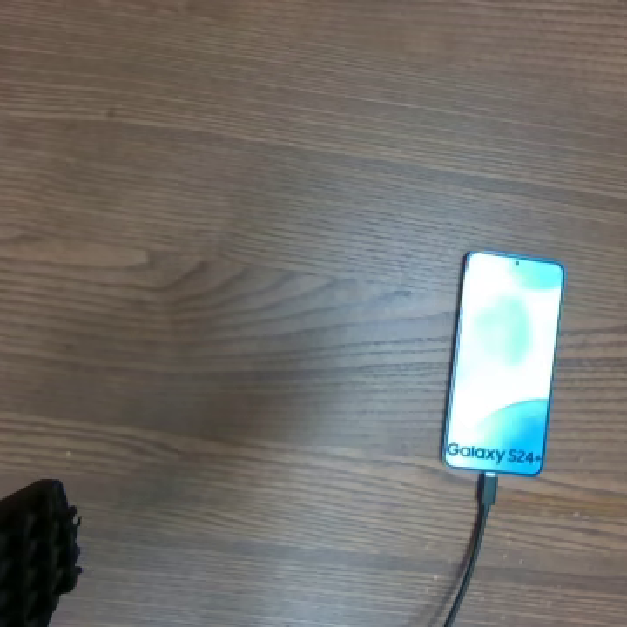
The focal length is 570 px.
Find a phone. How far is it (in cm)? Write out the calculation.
Pixel: (502, 363)
Opposite edges: (491, 470), (516, 254)
Size in the image = sqrt((516 - 491)**2 + (470 - 254)**2) = 217 px
Real size ~ 15.8 cm
Distance from the camera = focal length * real size / size in the image = 570 * 15.8 / 217 = 41.5 cm
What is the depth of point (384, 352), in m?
0.409
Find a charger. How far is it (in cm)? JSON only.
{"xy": [486, 497], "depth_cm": 41.0}
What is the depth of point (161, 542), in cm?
39.1
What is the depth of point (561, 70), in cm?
42.9
